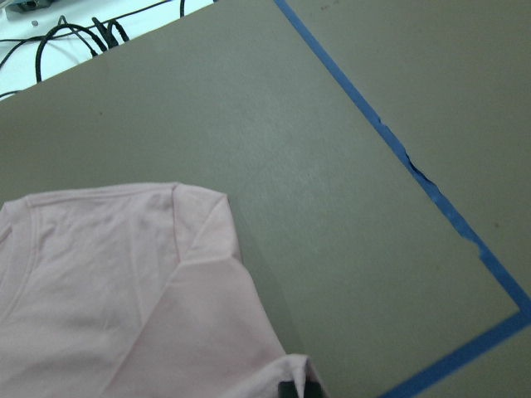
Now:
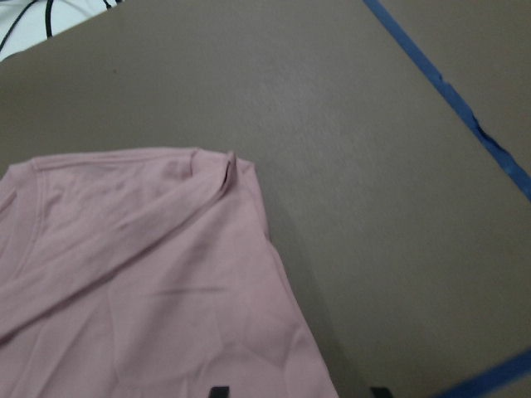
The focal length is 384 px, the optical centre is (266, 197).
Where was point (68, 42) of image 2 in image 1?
[55, 88]
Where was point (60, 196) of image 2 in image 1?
[53, 229]
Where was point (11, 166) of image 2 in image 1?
[6, 203]
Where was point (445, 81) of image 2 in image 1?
[383, 123]
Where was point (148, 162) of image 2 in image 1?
[132, 196]
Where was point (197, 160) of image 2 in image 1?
[178, 193]
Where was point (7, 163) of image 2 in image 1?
[3, 200]
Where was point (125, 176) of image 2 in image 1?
[112, 209]
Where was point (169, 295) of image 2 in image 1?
[155, 313]
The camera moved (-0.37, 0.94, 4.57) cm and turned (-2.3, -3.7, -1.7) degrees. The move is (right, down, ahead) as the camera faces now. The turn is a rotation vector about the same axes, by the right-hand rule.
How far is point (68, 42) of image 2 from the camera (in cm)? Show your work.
Match in image 1: (55, 88)
Lens distortion: small
Corrected for the turn = (55, 88) rotated by (2.3, 3.7, 1.7) degrees = (87, 69)
Disparity in y = 69 - 42 = 27 px
Pixels from centre = 69 - 197 = -128 px
Depth = (focal length * move down - pixels from centre * move ahead) / disparity = (384 * 0.94 - (-128) * 4.57) / 27 = (360.96 - (-584.96)) / 27 = 945.92 / 27 = 35.0 cm
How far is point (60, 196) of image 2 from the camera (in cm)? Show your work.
Match in image 1: (53, 229)
Lens distortion: small
Corrected for the turn = (53, 229) rotated by (2.3, 3.7, 1.7) degrees = (84, 207)
Disparity in x = 84 - 60 = 24 px
Pixels from centre = 84 - 266 = -182 px
Depth = (focal length * move right - pixels from centre * move ahead) / disparity = (384 * (-0.37) - (-182) * 4.57) / 24 = (-142.08 - (-831.74)) / 24 = 689.66 / 24 = 28.7 cm
